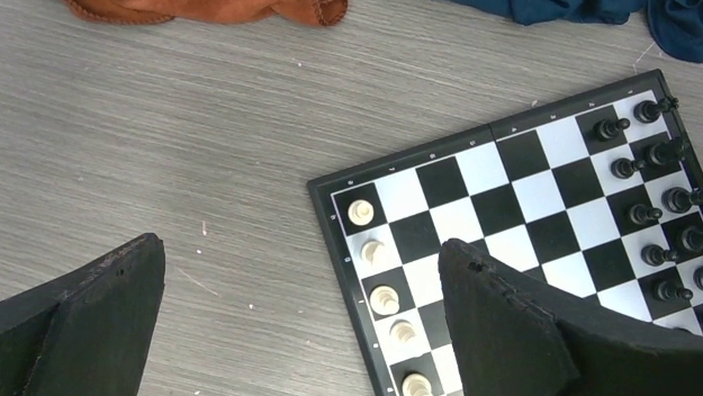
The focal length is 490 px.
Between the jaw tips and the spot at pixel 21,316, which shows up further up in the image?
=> the jaw tips
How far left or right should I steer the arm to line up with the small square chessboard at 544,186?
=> 0.176 m right
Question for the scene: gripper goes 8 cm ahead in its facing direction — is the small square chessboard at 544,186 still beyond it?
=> yes
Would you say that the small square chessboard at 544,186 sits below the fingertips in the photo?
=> no
